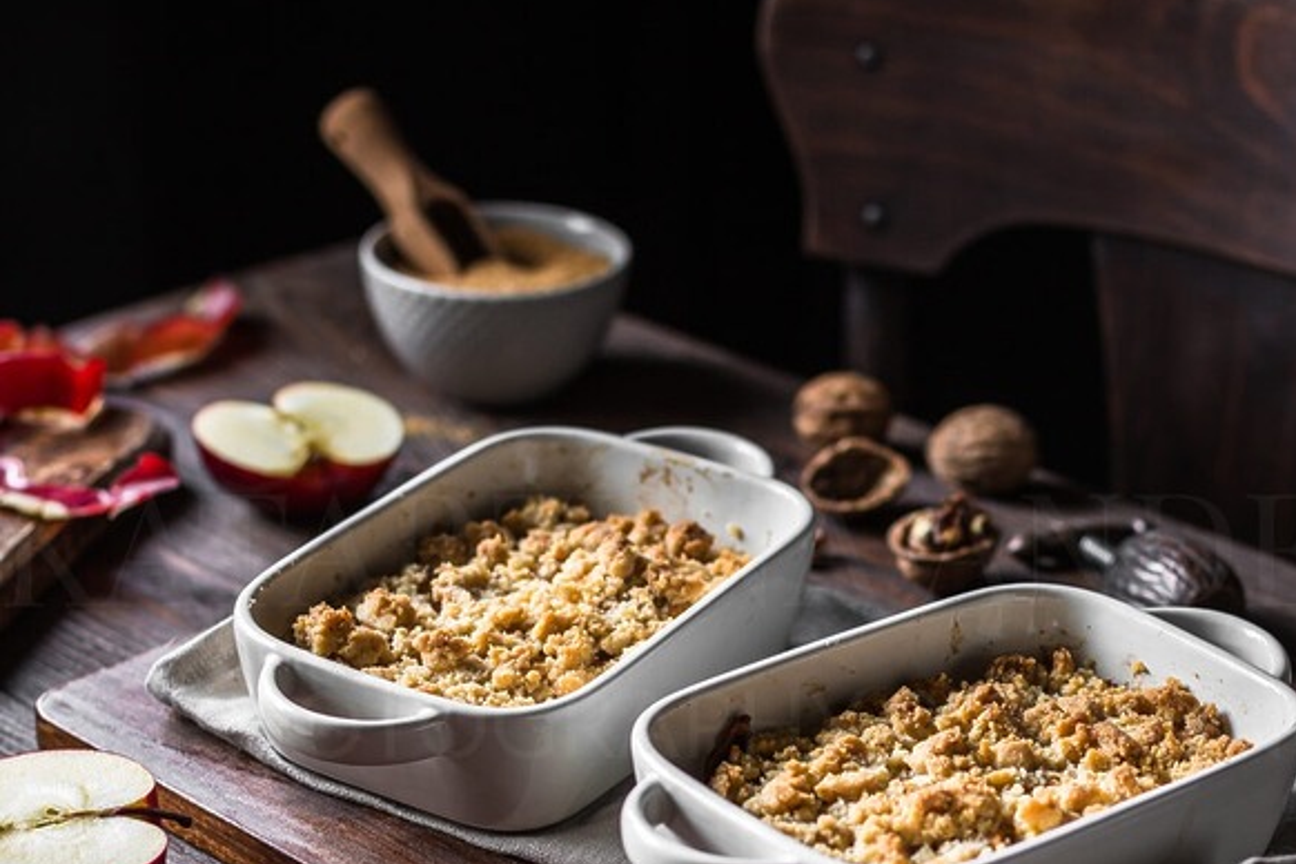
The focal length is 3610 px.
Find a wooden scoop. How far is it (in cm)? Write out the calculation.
Position in the image: (406, 188)
Endpoints: (335, 96), (470, 261)
Size in pixels = sqrt((470 - 335)^2 + (261 - 96)^2) = 213 px
Actual size ≈ 8.6 cm
Distance = focal length * actual size / size in pixels = 3610 * 8.6 / 213 = 145.8 cm
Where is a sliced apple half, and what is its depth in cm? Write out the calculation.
Position in the image: (301, 444)
Endpoints: (199, 448), (404, 437)
Size in pixels = sqrt((404 - 199)^2 + (448 - 437)^2) = 205 px
Actual size ≈ 7.6 cm
Distance = focal length * actual size / size in pixels = 3610 * 7.6 / 205 = 133.8 cm
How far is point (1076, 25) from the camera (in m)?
1.501
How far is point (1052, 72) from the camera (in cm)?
151.4
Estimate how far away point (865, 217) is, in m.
1.587
